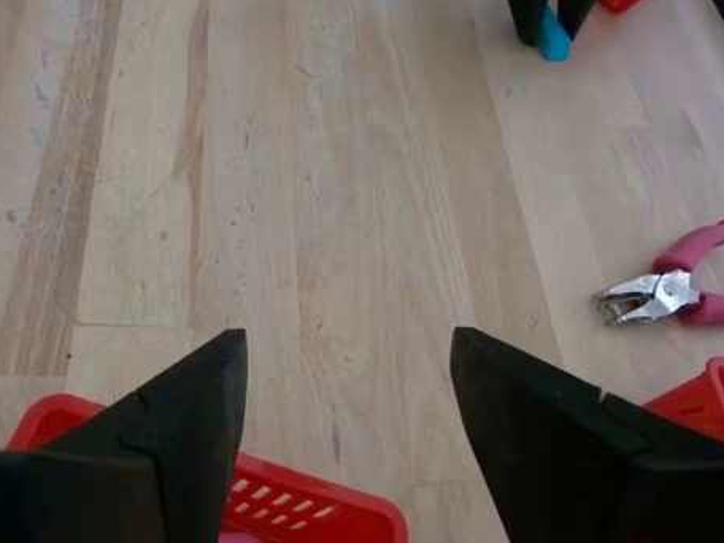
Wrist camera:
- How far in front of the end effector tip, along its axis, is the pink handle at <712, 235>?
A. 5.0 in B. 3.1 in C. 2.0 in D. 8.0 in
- D
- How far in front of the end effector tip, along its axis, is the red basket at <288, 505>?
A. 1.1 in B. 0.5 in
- A
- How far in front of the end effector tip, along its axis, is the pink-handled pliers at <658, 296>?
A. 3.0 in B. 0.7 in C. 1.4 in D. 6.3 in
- D
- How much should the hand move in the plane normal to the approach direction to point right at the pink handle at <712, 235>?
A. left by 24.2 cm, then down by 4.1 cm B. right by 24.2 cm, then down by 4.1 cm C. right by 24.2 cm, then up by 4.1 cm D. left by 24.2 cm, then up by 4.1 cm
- B
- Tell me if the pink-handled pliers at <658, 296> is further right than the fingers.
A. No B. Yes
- B
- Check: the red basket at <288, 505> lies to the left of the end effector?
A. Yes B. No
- A
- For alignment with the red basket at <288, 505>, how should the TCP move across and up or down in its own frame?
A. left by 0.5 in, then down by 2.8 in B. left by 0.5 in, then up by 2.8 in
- A
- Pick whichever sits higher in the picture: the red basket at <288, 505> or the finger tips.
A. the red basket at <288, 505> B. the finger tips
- B
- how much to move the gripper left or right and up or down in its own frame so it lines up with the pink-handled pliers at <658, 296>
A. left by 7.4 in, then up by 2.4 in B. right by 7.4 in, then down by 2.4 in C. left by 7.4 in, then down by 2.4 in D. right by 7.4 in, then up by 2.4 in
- B
